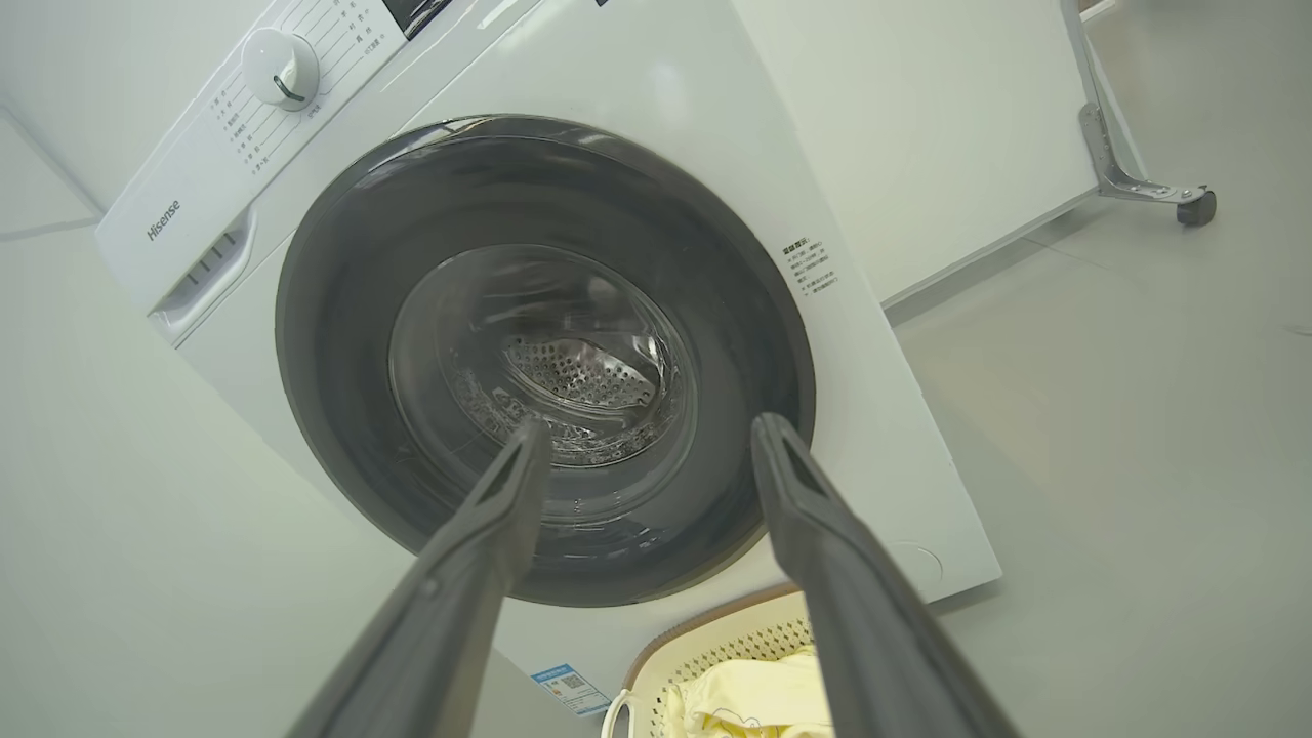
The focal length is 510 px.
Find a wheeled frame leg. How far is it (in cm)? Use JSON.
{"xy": [1118, 186], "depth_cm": 93.4}
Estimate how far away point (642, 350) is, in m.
0.48
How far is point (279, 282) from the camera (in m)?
0.41
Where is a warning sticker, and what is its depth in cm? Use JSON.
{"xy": [808, 257], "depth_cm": 39.4}
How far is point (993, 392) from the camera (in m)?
0.80
